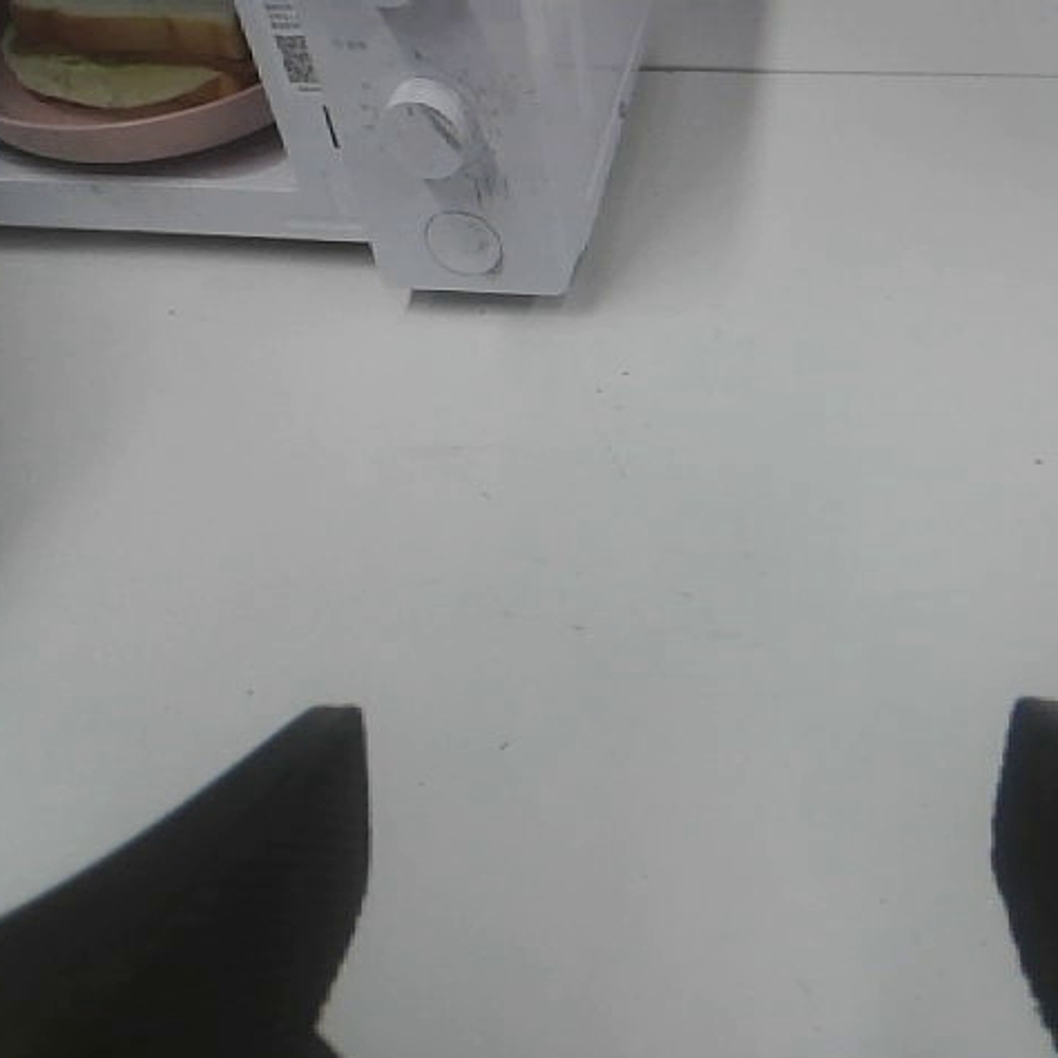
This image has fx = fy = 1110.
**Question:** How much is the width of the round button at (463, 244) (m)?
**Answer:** To grasp the round button at (463, 244), the gripper must open about 0.035m.

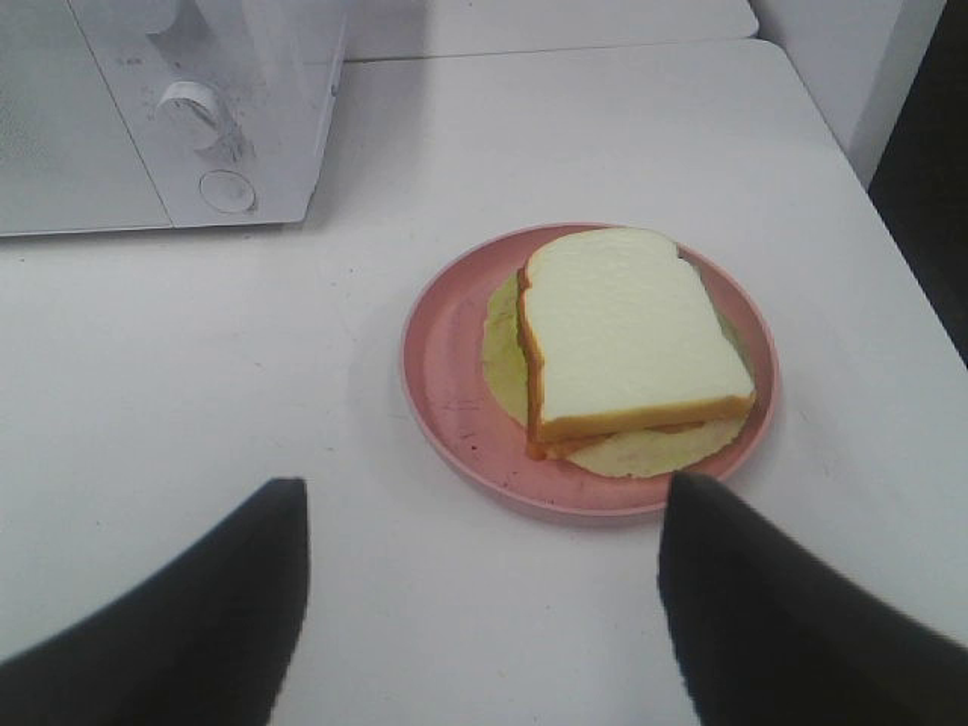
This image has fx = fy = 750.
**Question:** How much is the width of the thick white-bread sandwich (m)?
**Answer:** To grasp the thick white-bread sandwich, the gripper must open about 0.107m.

